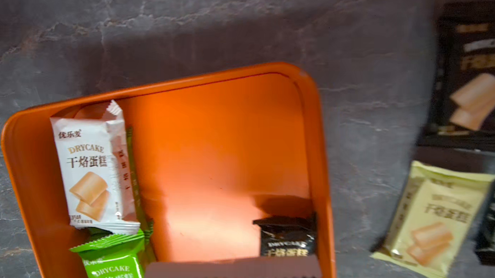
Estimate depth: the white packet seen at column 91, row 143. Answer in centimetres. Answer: It's roughly 16.4cm from the lens.
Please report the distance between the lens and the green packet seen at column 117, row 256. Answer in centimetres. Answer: Estimated at 17.9cm.
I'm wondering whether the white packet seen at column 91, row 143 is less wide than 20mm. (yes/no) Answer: No.
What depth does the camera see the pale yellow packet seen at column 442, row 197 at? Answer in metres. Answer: About 0.165m from the camera.
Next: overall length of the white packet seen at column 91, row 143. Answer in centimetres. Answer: My estimate is 7.6cm.
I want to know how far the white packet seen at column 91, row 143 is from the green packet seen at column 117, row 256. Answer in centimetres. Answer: It comes to 8.0cm.
